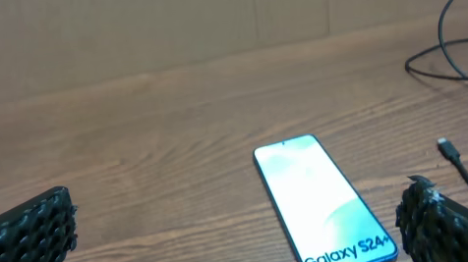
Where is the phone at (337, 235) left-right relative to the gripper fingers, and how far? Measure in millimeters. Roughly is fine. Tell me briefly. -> 88 mm to the right, roughly.
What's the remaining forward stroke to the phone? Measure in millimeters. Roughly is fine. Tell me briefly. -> 107 mm from the fingertips.
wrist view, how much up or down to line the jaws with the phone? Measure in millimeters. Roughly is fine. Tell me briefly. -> 144 mm down relative to the gripper axis.
